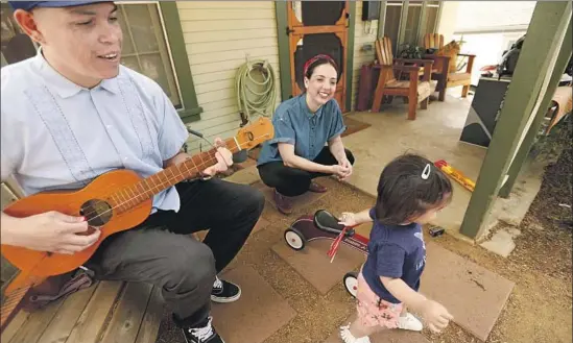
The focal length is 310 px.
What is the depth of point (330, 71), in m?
1.395
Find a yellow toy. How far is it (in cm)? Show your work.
Location: (455, 175)
Opposite edges: (436, 161), (474, 188)
Size in the image = √((474 - 436)² + (188 - 161)²) = 47 px
Physical size ≈ 28.3 cm
Distance from the camera = focal length × physical size / size in the image = 310 × 28.3 / 47 = 186.7 cm
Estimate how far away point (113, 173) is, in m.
0.827
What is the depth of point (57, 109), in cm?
70.9
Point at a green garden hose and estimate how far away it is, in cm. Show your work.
Location: (256, 89)
Opposite edges: (249, 120), (257, 59)
Size in the image = √((257 - 249)² + (120 - 59)²) = 62 px
Physical size ≈ 45.9 cm
Distance from the camera = focal length × physical size / size in the image = 310 × 45.9 / 62 = 229.5 cm
